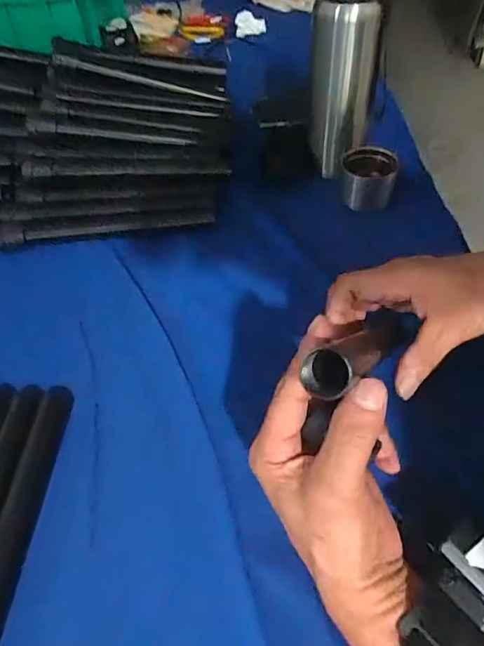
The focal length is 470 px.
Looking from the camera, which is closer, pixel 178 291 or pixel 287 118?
pixel 178 291

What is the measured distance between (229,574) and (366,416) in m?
0.170

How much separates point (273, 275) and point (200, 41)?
67.0cm

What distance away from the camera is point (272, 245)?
0.520 m

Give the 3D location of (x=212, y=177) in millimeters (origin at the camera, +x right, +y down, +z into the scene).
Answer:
(-35, -173, 562)

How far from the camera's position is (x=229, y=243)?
1.683 ft

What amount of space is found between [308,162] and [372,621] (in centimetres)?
49.9

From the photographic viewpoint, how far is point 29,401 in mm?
413

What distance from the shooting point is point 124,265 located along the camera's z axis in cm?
49.5

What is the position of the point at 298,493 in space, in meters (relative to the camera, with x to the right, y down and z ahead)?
(0.030, 0.091, 0.251)

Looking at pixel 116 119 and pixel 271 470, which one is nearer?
pixel 271 470

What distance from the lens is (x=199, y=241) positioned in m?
0.516

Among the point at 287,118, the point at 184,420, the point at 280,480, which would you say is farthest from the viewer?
the point at 287,118

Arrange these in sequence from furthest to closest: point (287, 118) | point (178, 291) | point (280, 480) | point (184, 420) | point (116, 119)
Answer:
point (287, 118)
point (116, 119)
point (178, 291)
point (184, 420)
point (280, 480)

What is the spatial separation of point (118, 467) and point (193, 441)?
2.38 inches

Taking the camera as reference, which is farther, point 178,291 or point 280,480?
point 178,291

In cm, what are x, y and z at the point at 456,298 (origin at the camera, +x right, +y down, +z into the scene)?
(14.4, -1.6, 31.7)

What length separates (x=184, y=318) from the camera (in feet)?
1.486

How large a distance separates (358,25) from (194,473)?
0.455m

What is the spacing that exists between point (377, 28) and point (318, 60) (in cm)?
6.5

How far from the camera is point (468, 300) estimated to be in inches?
12.45

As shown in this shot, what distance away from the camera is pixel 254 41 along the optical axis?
93.2cm

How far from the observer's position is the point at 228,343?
443 mm
